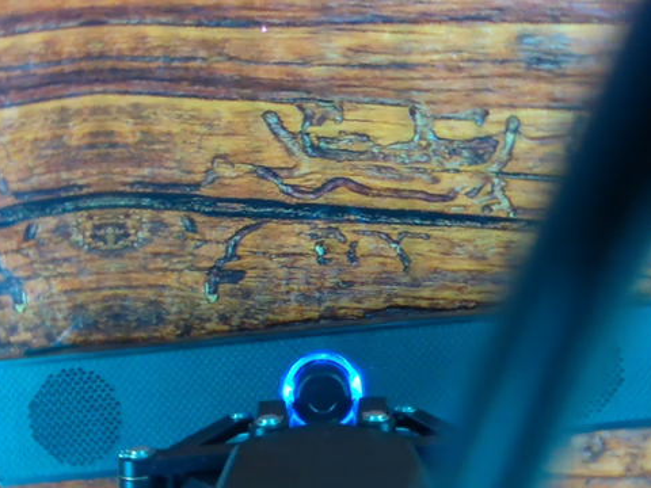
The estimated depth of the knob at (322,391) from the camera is 27.7 centimeters.
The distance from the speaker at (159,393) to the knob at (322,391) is 7.5 centimeters.
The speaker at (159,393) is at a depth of 28.2 centimeters.
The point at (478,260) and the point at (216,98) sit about 16.5 centimeters from each other.
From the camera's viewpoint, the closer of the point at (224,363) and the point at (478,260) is the point at (224,363).
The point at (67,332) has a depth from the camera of 34.1 centimeters.
